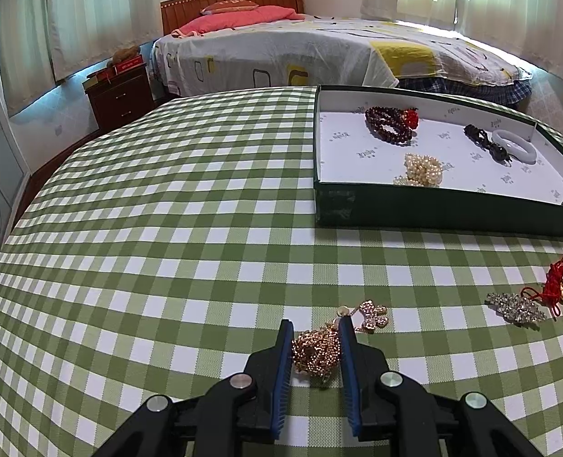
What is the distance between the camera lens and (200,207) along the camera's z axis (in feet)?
0.686

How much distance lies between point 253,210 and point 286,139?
0.112 metres

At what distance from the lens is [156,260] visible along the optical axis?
0.576 feet

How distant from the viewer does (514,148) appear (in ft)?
0.770

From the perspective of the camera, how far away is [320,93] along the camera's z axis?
0.305 meters

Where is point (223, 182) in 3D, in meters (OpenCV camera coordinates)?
(-0.049, -0.039, 0.229)

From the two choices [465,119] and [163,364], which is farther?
[465,119]

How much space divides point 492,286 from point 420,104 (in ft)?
0.828

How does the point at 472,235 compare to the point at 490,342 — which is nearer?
the point at 490,342

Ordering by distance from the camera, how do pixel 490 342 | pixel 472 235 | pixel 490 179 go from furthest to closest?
pixel 490 179 > pixel 472 235 > pixel 490 342

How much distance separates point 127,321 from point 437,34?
189.1 cm

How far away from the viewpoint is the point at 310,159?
24.2 centimetres

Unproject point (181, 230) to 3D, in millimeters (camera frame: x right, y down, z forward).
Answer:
(-72, 0, 193)

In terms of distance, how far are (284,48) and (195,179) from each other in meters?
0.592

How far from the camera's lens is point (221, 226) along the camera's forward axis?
0.191m

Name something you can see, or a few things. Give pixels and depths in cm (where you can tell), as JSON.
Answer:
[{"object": "small sparkly bow charm", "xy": [372, 314], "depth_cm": 13.3}, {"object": "small silver sparkly pin", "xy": [517, 308], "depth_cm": 11.3}, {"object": "pearl bracelet", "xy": [422, 170]}, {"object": "checked tabletop", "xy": [132, 249], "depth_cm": 18.6}, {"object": "green tray", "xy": [463, 215], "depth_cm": 15.5}]

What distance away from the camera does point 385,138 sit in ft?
0.844

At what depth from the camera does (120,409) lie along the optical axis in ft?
0.344
